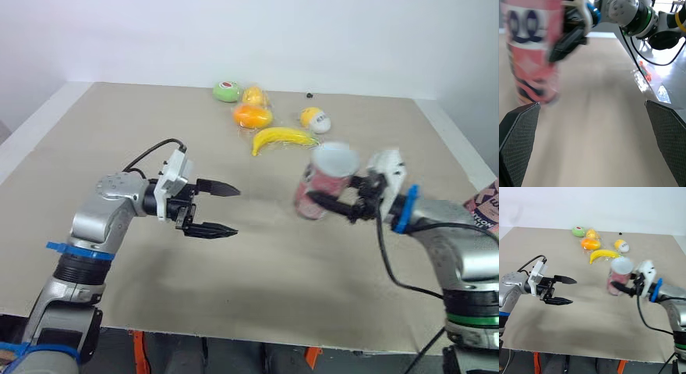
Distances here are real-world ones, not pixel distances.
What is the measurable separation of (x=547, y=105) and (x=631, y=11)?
247 millimetres

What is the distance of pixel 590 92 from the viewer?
12.55 inches

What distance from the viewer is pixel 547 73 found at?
21.2 centimetres

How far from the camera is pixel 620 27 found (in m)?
0.36

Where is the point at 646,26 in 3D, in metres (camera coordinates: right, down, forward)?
(0.117, -0.146, 0.335)

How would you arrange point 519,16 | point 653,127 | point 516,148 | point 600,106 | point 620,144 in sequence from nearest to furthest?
point 516,148
point 653,127
point 519,16
point 620,144
point 600,106

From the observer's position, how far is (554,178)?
0.559 ft

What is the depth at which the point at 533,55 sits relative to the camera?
189 mm

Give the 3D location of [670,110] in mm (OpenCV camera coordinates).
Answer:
(39, 8, 78)

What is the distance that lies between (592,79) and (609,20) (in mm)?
132

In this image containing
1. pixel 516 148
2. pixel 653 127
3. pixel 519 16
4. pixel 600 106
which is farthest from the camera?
pixel 600 106

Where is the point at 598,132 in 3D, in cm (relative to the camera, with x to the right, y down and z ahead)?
(0.9, 5.9, 23.0)

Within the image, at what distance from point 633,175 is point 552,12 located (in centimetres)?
21.0

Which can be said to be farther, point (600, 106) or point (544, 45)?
point (600, 106)

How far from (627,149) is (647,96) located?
0.14 m

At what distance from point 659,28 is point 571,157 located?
1.069ft

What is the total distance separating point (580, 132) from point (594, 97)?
9.3 cm

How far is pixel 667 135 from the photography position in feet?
0.26

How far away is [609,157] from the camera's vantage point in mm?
196

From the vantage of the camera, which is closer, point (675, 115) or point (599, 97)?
point (675, 115)

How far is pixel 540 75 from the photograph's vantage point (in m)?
0.21

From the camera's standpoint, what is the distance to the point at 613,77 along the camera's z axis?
0.38 m

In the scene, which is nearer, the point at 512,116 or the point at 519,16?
the point at 512,116
